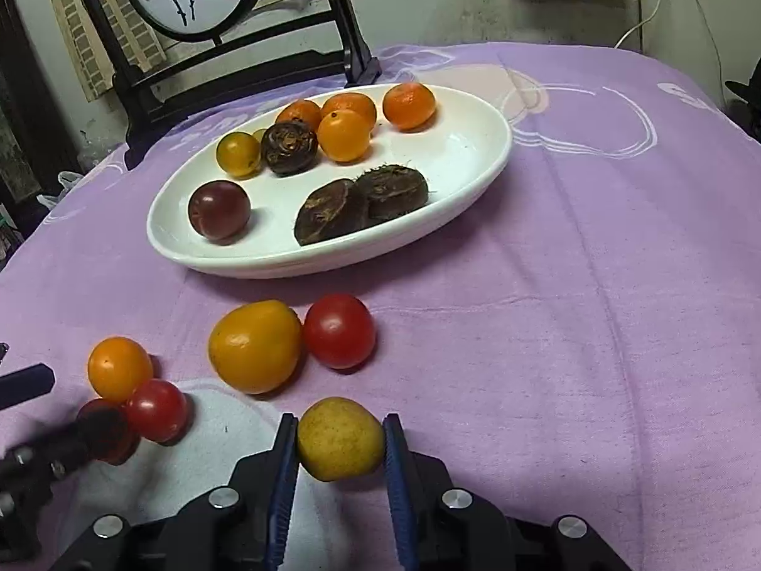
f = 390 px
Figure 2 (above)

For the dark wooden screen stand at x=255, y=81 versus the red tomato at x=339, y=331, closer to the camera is the red tomato.
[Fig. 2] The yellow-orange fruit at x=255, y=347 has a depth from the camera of 14.9 centimeters.
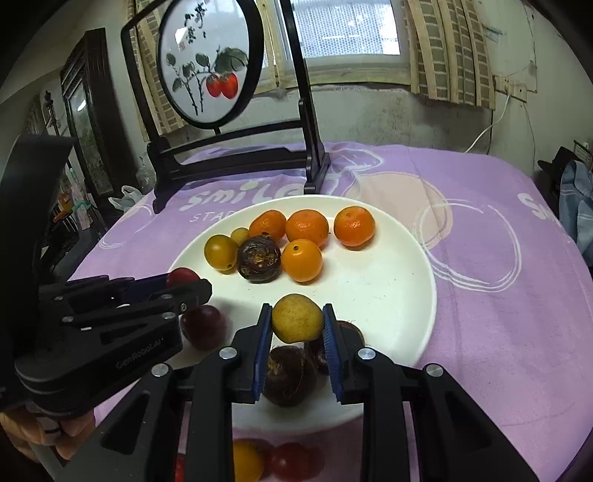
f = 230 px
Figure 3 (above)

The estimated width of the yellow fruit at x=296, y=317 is 2.5 centimeters.
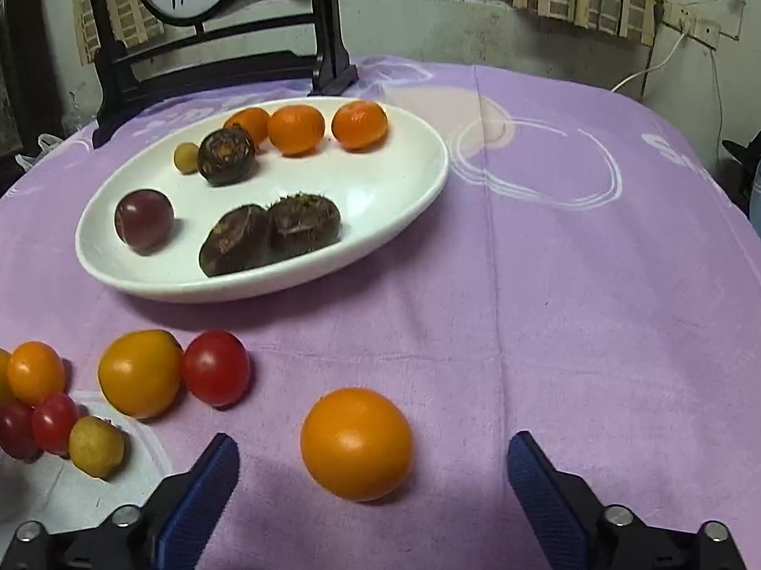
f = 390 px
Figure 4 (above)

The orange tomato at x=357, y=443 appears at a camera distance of 11.2 centimeters.
